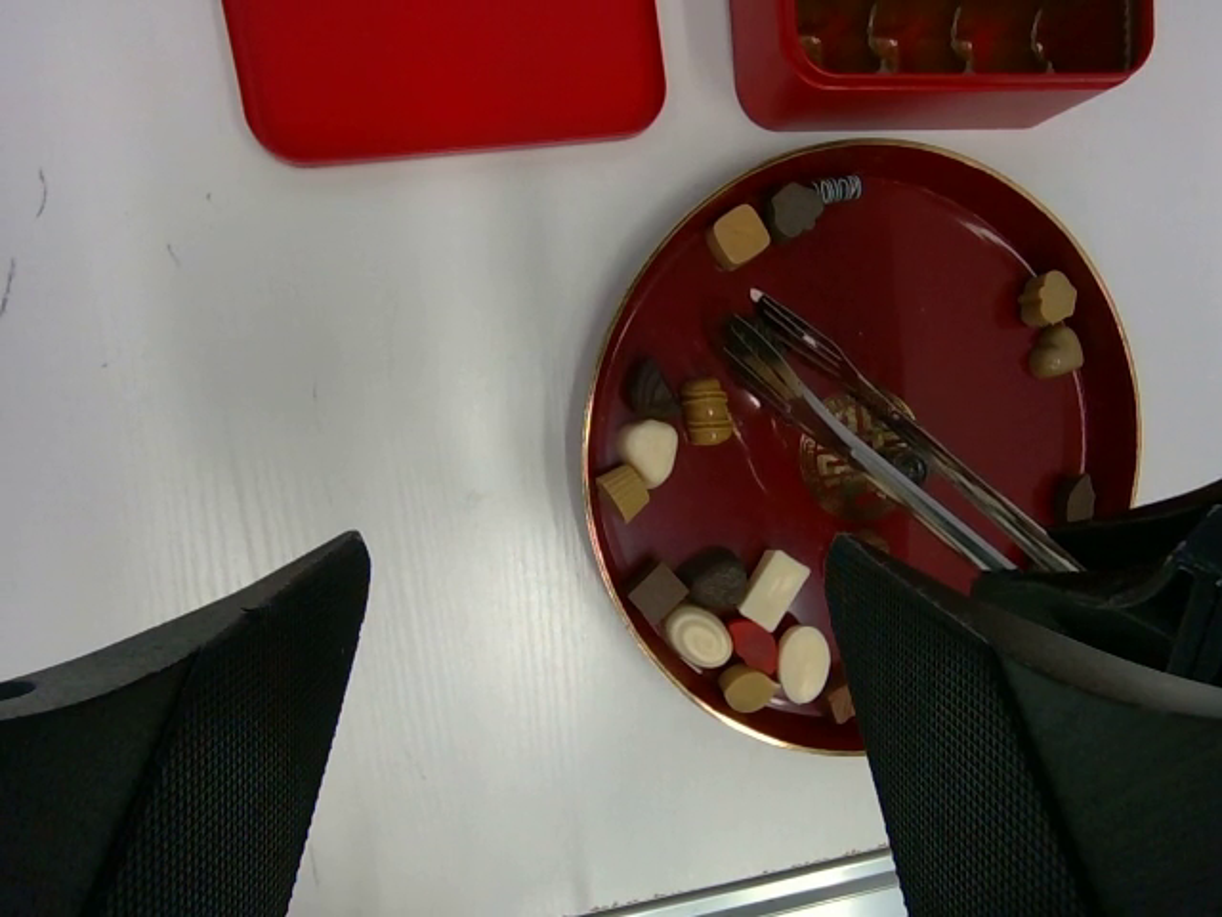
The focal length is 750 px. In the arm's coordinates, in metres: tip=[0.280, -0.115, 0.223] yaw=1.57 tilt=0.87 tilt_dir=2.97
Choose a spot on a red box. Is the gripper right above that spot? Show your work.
Red box: pixel (787, 94)
Spot straight below the gripper: (512, 489)
Error right in the image ≈ 0.120 m
Error up in the image ≈ 0.177 m
Image right, in the arm's axes = (cos(yaw), sin(yaw)) = (cos(1.57), sin(1.57)) = (0.001, 1.000)
Image up, in the arm's axes = (-sin(yaw), cos(yaw)) = (-1.000, 0.001)
Move = error right × image right + error up × image up = 0.120 × (0.001, 1.000) + 0.177 × (-1.000, 0.001) = (-0.177, 0.120) m
Goal = tip + move = (0.280, -0.115) + (-0.177, 0.120) = (0.103, 0.005) m
Distance to move = √((-0.177)² + 0.120²) = 0.214 m
Lined up (within 0.02 m)? 0.214 ≥ 0.02, so no
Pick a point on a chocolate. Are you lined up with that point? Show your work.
Chocolate: pixel (715, 574)
Spot straight below the gripper: (512, 489)
Error right in the image ≈ 0.094 m
Error up in the image ≈ -0.041 m
Image right, in the arm's axes = (cos(yaw), sin(yaw)) = (cos(1.57), sin(1.57)) = (0.001, 1.000)
Image up, in the arm's axes = (-sin(yaw), cos(yaw)) = (-1.000, 0.001)
Move = error right × image right + error up × image up = 0.094 × (0.001, 1.000) + (-0.041) × (-1.000, 0.001) = (0.041, 0.094) m
Goal = tip + move = (0.280, -0.115) + (0.041, 0.094) = (0.321, -0.021) m
Distance to move = √(0.041² + 0.094²) = 0.103 m
Lined up (within 0.02 m)? 0.103 ≥ 0.02, so no
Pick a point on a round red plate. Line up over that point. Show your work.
Round red plate: pixel (909, 272)
Spot straight below the gripper: (512, 489)
Error right in the image ≈ 0.204 m
Error up in the image ≈ 0.109 m
Image right, in the arm's axes = (cos(yaw), sin(yaw)) = (cos(1.57), sin(1.57)) = (0.001, 1.000)
Image up, in the arm's axes = (-sin(yaw), cos(yaw)) = (-1.000, 0.001)
Move = error right × image right + error up × image up = 0.204 × (0.001, 1.000) + 0.109 × (-1.000, 0.001) = (-0.109, 0.204) m
Goal = tip + move = (0.280, -0.115) + (-0.109, 0.204) = (0.171, 0.089) m
Distance to move = √((-0.109)² + 0.204²) = 0.231 m
Lined up already (within 0.02 m)? 0.231 ≥ 0.02, so no
